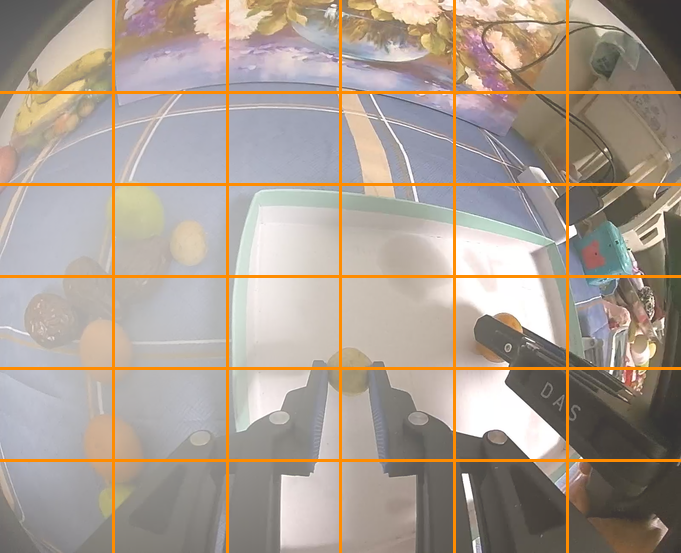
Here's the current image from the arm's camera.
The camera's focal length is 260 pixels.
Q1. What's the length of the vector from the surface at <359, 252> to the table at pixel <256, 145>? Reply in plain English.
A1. A straight line from the surface at <359, 252> to the table at pixel <256, 145> would be 123 mm long.

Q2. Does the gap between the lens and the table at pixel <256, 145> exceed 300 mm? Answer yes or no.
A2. no

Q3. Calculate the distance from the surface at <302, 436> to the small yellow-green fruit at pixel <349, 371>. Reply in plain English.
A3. The Euclidean distance from the surface at <302, 436> to the small yellow-green fruit at pixel <349, 371> measures 45 mm.

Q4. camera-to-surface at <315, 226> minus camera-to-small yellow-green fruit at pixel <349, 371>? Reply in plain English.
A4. The depth gap between the small yellow-green fruit at pixel <349, 371> and the farther surface at <315, 226> is 55 mm.

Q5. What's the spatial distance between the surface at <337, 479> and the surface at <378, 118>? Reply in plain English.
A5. As the crow flies, the surface at <337, 479> to the surface at <378, 118> is 312 mm.

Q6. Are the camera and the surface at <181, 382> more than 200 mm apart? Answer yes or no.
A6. no

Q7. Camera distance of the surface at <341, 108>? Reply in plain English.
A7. The camera depth at the surface at <341, 108> is 220 mm.

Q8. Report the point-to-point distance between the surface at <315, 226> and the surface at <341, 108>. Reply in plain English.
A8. The distance of the surface at <315, 226> from the surface at <341, 108> is about 162 mm.

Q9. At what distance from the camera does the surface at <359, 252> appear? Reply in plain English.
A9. From the viewpoint of this photo, the surface at <359, 252> is 168 mm away.

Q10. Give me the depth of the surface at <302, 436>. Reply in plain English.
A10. From the viewpoint of this photo, the surface at <302, 436> is 68 mm away.

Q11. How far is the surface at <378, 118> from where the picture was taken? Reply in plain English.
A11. The surface at <378, 118> has a depth from the camera of 227 mm.

